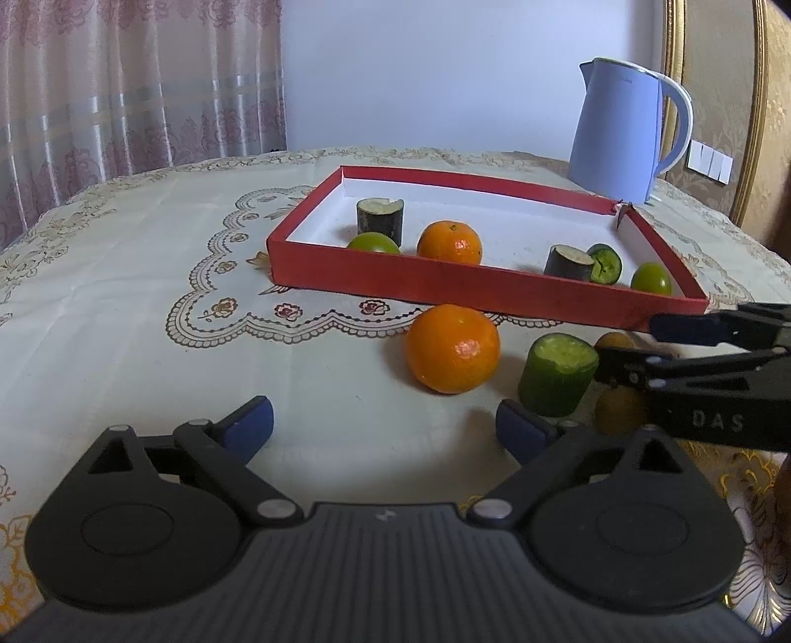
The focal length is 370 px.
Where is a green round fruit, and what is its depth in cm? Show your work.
Position in the image: (374, 242)
Edge pixels: (352, 240), (395, 243)
Size in the image = √((395 - 352)² + (243 - 240)²) = 43 px
Actual size ≈ 2.7 cm
Depth = focal length × actual size / size in the image = 370 × 2.7 / 43 = 23.2 cm
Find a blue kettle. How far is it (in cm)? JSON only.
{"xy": [616, 161], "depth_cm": 45.4}
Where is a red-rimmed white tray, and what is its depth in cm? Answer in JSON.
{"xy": [517, 219], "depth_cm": 34.5}
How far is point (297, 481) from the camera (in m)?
0.131
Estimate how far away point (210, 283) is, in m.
0.241
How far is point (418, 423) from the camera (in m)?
0.157
